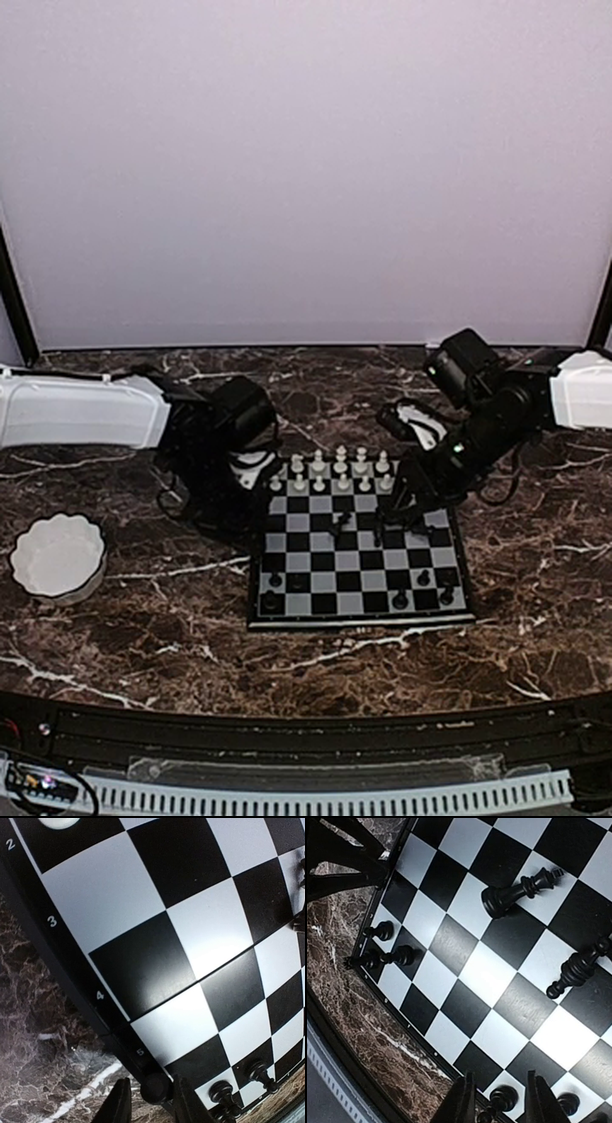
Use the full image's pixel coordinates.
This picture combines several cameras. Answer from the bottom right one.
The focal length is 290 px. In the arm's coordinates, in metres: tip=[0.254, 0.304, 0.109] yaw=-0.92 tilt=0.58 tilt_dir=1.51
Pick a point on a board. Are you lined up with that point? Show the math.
Board: at (489, 969)
Going straight down, the gripper lands at: (561, 1018)
Gap right in the image ≈ -0.047 m
Gap up in the image ≈ 0.027 m
Image right, in the arm's axes = (cos(yaw), sin(yaw)) = (cos(-0.92), sin(-0.92)) = (0.606, -0.796)
Image up, in the arm's axes = (-sin(yaw), cos(yaw)) = (0.796, 0.606)
Move = gap right × image right + gap up × image up = -0.047 × (0.606, -0.796) + 0.027 × (0.796, 0.606) = (-0.007, 0.054) m
Target = tip + move = (0.254, 0.304) + (-0.007, 0.054) = (0.247, 0.358) m
Length of the move = √((-0.007)² + 0.054²) = 0.054 m
Lined up (within 0.02 m)? 0.054 ≥ 0.02, so no
